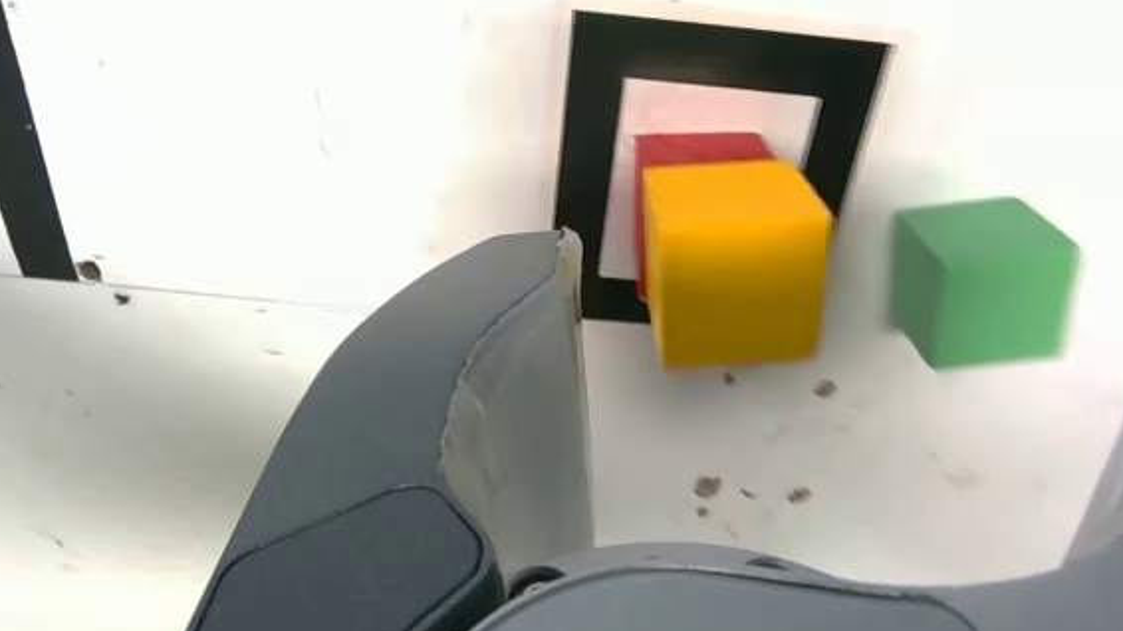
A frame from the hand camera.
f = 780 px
[request] Find the true width of the green cube at (983, 268). (Unit: cm) Return JSON.
[reply] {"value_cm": 5.6}
[request] Estimate depth: the red cube at (653, 149). (Unit: cm) Return JSON.
[reply] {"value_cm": 24.0}
[request] Determine whether the yellow cube at (737, 231) or the green cube at (983, 268) is closer to the camera. Return JSON.
[reply] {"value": "yellow cube"}
